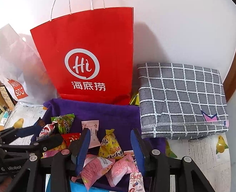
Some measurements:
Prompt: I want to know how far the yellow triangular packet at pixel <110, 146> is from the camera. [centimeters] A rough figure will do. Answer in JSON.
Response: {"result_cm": 21}

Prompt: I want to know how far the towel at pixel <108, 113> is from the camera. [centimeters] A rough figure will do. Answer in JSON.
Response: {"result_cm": 31}

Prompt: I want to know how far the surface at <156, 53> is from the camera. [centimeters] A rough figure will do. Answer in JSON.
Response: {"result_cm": 33}

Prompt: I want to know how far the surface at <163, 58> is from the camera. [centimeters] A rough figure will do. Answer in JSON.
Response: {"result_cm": 33}

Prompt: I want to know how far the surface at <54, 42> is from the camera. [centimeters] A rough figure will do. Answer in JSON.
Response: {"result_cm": 19}

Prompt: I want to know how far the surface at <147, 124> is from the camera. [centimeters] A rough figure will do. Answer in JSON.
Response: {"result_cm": 24}

